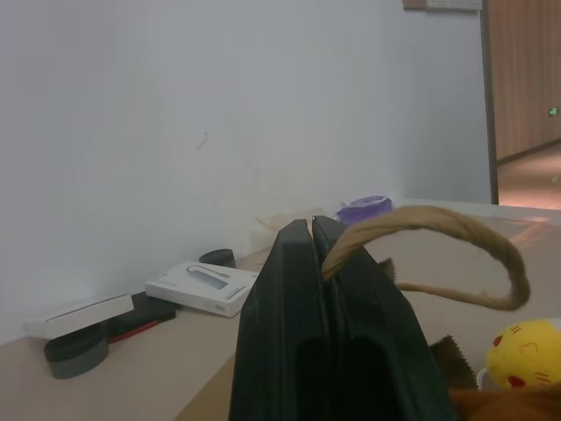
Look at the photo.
Estimate the distance between the camera and pixel (534, 356). Report lengths in cm.
23.0

Let me know the depth of pixel (227, 136). Report lengths in cm.
68.1

Estimate the distance between the camera and pixel (99, 377). Report lengths in cm.
40.1

Camera-to-pixel (205, 123) range? Report lengths in cm.
65.8

